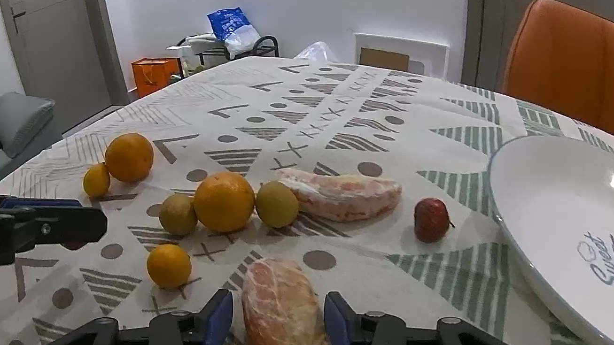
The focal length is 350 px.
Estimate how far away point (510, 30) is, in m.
1.109
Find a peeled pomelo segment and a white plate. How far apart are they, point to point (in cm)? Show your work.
Peeled pomelo segment: at (285, 318), depth: about 12.3 cm
White plate: at (558, 205), depth: about 19.6 cm
Gap across the image: about 20.8 cm
Depth gap = 19.6 - 12.3 = 7.3 cm
Total distance = sqrt(gap across the image^2 + depth gap^2) = sqrt(20.8^2 + 7.3^2) = 22.0 cm
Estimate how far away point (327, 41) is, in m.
1.659
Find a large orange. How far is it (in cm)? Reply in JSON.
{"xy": [224, 202], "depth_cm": 20.4}
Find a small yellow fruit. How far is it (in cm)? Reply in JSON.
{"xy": [97, 181], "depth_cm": 25.9}
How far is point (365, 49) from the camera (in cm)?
152.4
